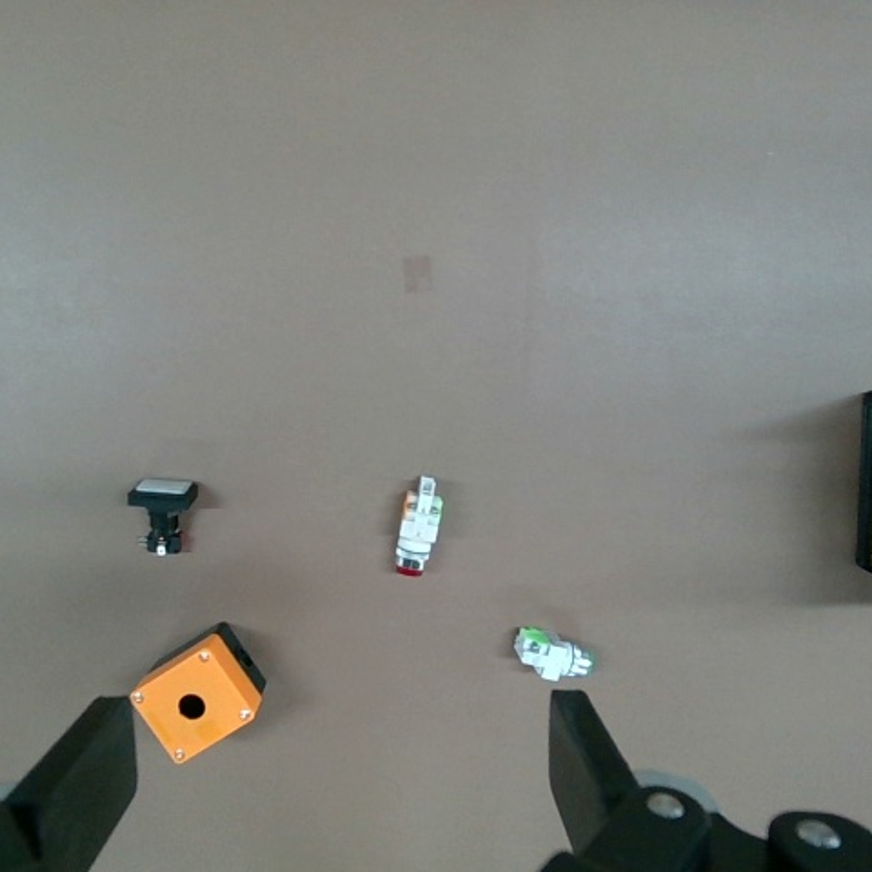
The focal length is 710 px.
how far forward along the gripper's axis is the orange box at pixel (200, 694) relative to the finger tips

approx. 382 mm

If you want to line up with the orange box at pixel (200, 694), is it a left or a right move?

left

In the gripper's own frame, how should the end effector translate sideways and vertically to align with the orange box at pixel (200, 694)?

left by 142 mm and down by 172 mm

